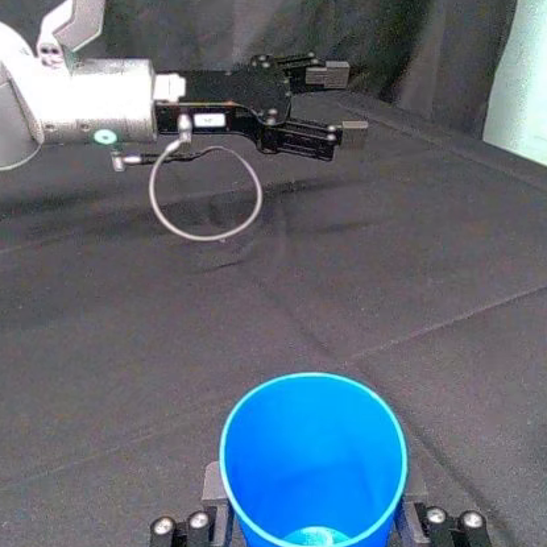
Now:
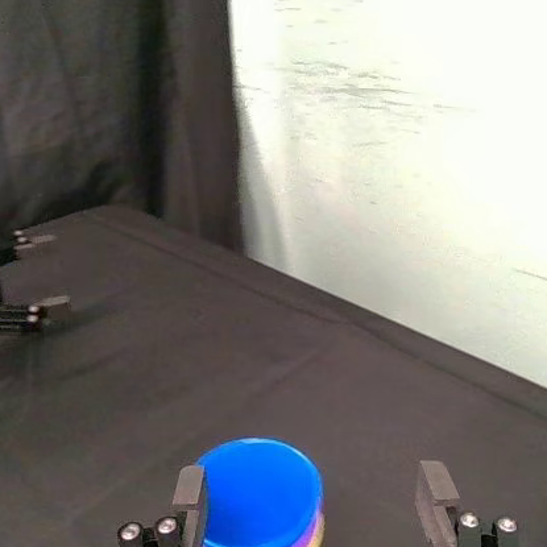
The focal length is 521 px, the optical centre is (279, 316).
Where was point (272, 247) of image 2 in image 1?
hidden
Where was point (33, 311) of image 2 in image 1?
[331, 131]
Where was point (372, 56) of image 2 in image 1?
out of view
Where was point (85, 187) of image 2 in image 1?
hidden
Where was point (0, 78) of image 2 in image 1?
out of view
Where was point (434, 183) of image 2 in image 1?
out of view
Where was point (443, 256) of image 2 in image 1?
out of view
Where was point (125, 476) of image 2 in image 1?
[407, 333]
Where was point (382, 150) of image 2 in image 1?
out of view
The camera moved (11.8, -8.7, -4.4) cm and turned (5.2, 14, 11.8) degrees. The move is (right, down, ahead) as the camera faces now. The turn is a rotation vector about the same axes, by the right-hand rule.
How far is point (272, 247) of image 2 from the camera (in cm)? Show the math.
Match in image 1: hidden, so can't triangulate
Depth ≈ 109.8 cm
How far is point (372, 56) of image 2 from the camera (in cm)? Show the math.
Match in image 1: out of view, so can't triangulate
Depth ≈ 72.3 cm
